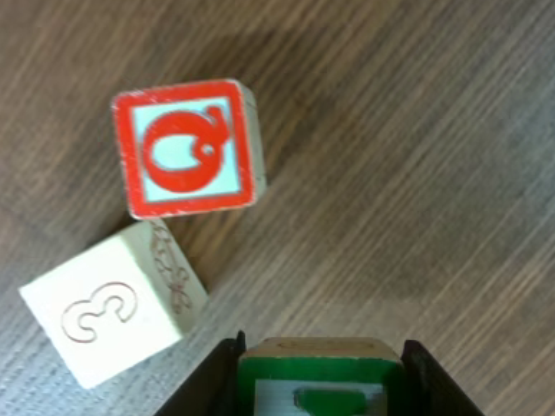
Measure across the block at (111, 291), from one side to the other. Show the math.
Actual size ~ 3.0 cm
Edges: (88, 250), (148, 356)
Size in the image = sqrt((148 - 88)**2 + (356 - 250)**2) = 122 px
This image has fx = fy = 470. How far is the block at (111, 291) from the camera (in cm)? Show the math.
Distance = focal length * actual size / size in the image = 470 * 3.0 / 122 = 11.6 cm
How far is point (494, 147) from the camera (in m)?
0.141
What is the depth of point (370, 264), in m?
0.144
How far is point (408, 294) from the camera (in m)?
0.145
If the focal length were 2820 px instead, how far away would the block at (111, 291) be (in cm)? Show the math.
Distance = focal length * actual size / size in the image = 2820 * 3.0 / 122 = 69.3 cm
